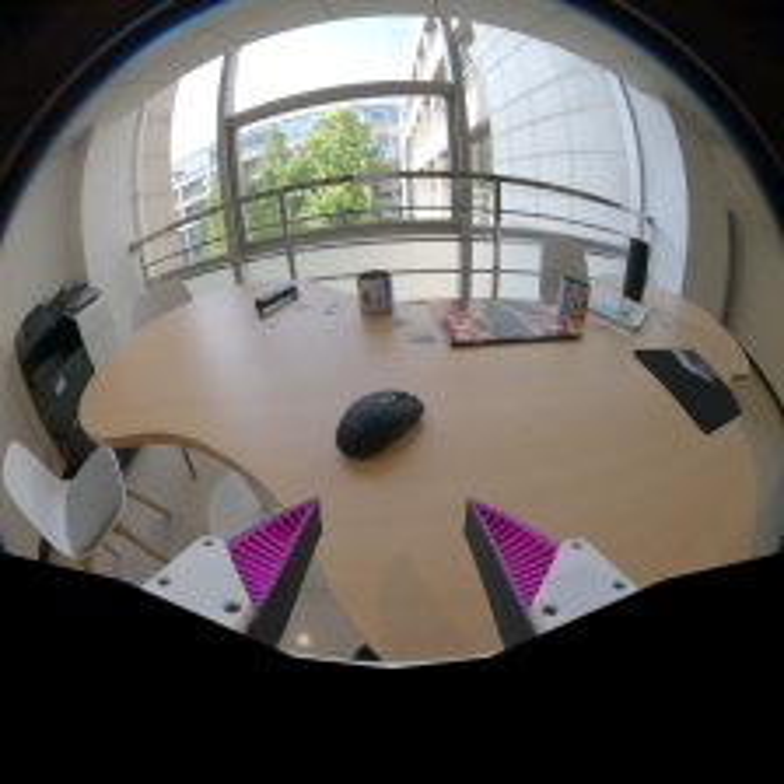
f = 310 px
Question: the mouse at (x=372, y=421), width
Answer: 56 mm

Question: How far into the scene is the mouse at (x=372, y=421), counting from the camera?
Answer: 317 mm

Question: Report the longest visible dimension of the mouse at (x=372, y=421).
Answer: 93 mm

